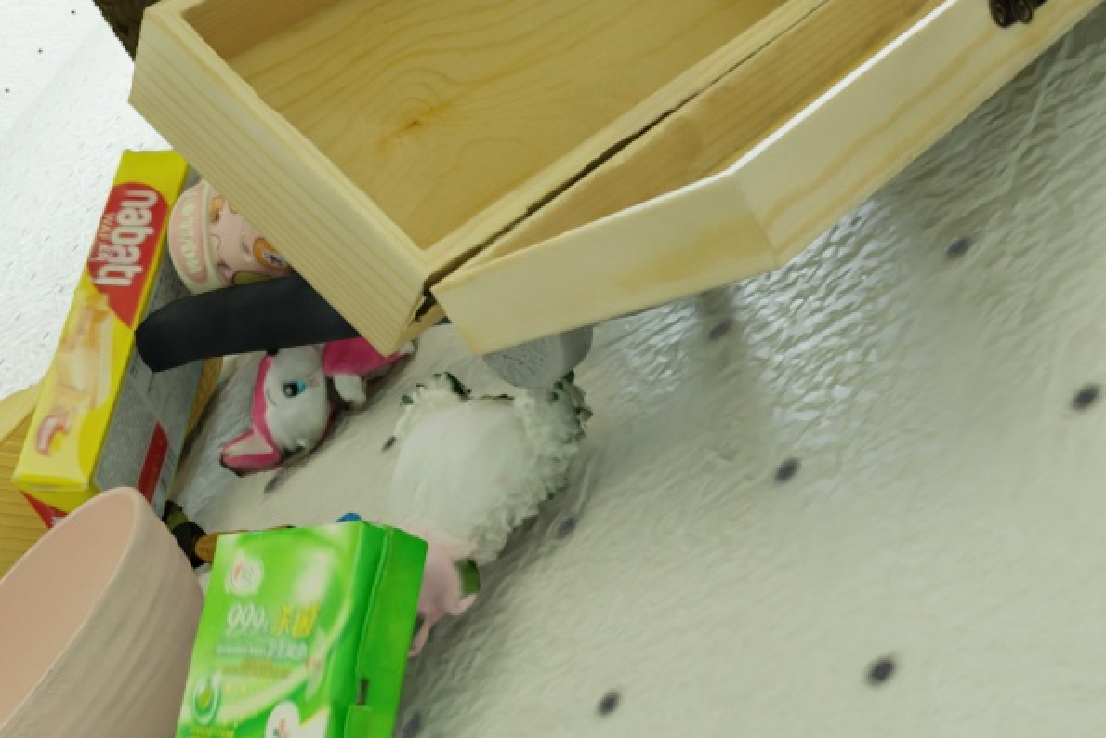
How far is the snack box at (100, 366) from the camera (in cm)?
85.7
